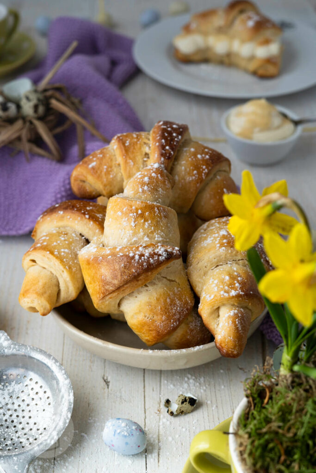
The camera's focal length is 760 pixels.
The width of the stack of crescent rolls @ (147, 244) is 17.7 centimeters.
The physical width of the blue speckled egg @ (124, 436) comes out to 2.6 centimeters.
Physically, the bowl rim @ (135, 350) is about 14.7 centimeters in length.
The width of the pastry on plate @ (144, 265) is 7.5 centimeters.
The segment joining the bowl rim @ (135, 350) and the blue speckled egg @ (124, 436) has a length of 6.3 centimeters.
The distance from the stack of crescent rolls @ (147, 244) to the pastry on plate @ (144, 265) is 2.2 centimeters.
